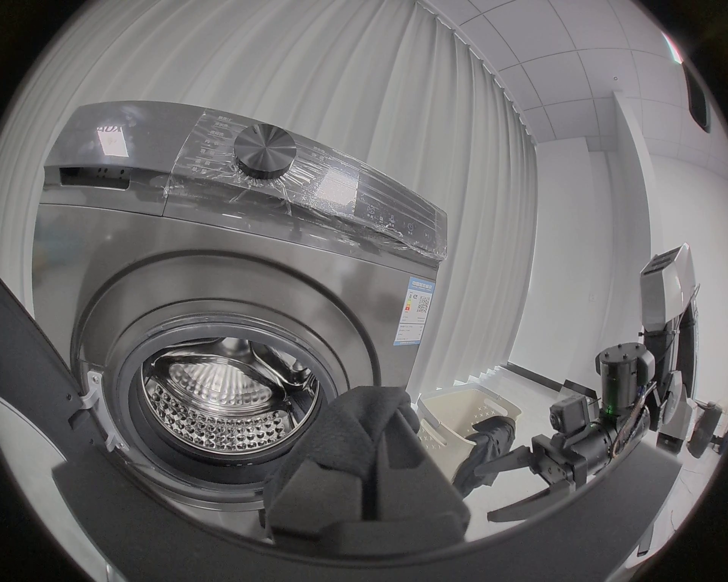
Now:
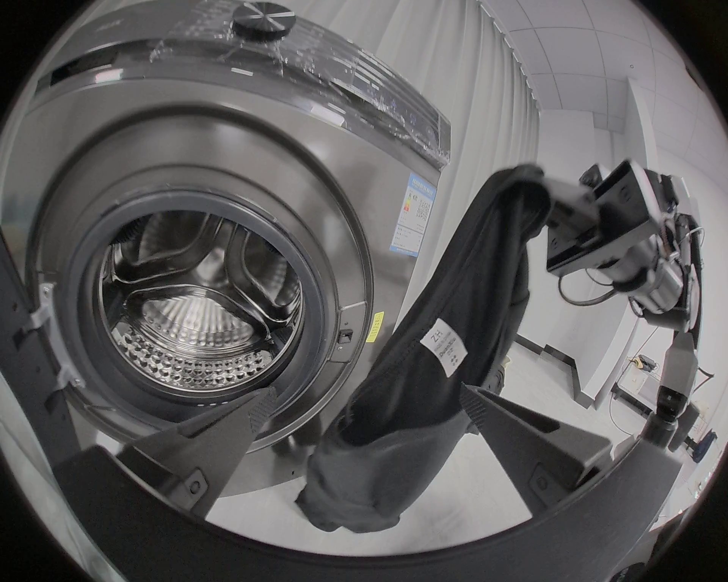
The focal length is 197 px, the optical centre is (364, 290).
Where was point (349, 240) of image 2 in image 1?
[358, 342]
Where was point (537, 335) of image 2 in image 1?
[555, 372]
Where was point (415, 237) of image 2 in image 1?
[417, 328]
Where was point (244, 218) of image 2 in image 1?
[270, 339]
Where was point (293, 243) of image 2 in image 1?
[311, 354]
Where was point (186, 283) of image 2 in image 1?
[210, 353]
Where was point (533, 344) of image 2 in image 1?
[552, 382]
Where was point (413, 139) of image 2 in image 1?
[410, 249]
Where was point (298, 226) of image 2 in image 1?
[314, 338]
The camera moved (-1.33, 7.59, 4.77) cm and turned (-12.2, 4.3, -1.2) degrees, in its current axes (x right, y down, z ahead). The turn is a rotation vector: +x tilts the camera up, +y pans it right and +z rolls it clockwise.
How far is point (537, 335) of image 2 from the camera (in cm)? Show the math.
Match in image 1: (555, 372)
Lens distortion: too large to triangulate
Estimated depth ≈ 163.7 cm
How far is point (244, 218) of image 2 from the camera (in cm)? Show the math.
Match in image 1: (270, 339)
Lens distortion: too large to triangulate
Estimated depth ≈ 15.6 cm
